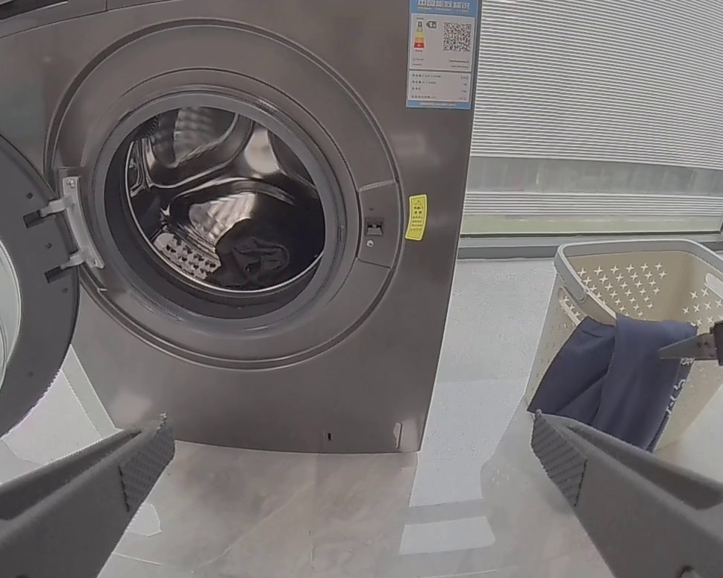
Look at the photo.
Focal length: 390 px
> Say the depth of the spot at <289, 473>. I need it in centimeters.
66.6cm
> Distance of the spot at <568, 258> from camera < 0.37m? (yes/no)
No
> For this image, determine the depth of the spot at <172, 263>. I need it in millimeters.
555mm
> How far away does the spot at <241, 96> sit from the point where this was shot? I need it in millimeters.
348mm
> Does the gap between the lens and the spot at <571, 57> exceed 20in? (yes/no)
Yes
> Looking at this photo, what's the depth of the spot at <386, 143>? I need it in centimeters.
37.8cm
